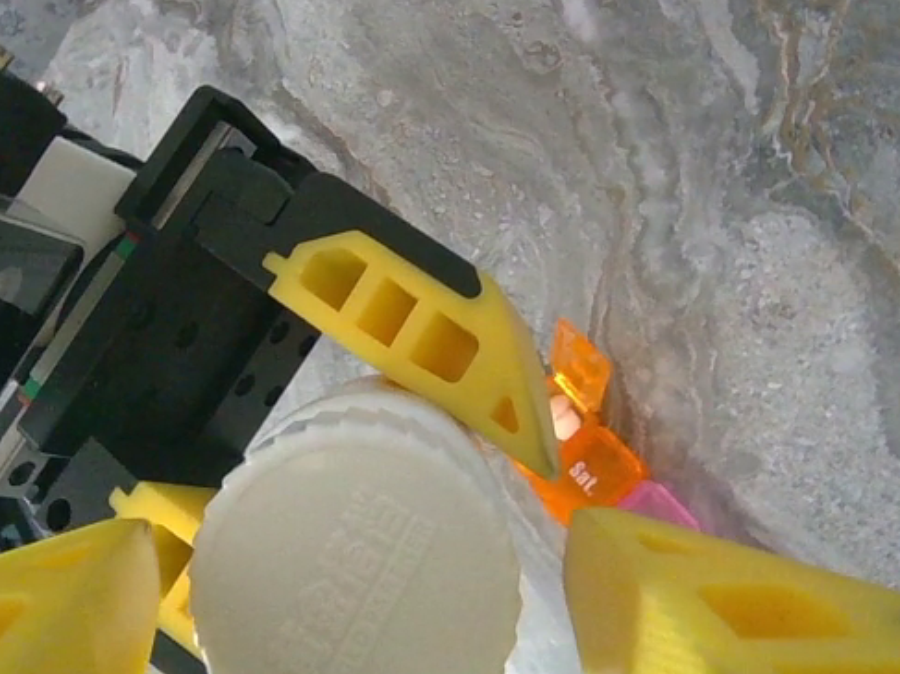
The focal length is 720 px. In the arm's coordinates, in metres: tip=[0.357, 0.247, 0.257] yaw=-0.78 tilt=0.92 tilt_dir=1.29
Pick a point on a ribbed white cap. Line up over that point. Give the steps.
Ribbed white cap: pixel (361, 560)
Spot straight below the gripper: (361, 547)
Gap right in the image ≈ 0.004 m
Gap up in the image ≈ -0.001 m
Image right, in the arm's axes = (cos(yaw), sin(yaw)) = (cos(-0.78), sin(-0.78)) = (0.711, -0.703)
Image up, in the arm's axes = (-sin(yaw), cos(yaw)) = (0.703, 0.711)
Move = gap right * image right + gap up * image up = 0.004 * (0.711, -0.703) + (-0.001) * (0.703, 0.711) = (0.002, -0.004) m
New position = tip + move = (0.357, 0.247) + (0.002, -0.004) = (0.359, 0.243) m
Distance to move = sqrt(0.002^2 + (-0.004)^2) = 0.004 m
Lined up before moving (within 0.02 m)? 0.004 < 0.02, so yes
